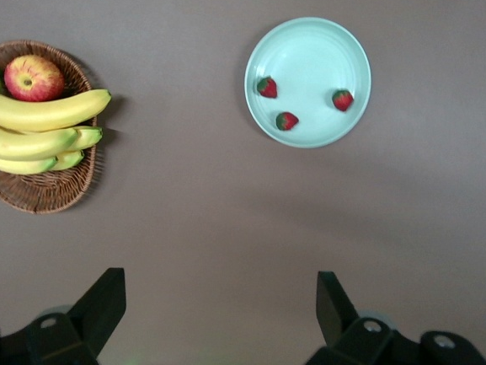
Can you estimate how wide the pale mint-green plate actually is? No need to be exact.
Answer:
8 inches
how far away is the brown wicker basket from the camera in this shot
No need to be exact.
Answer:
22 inches
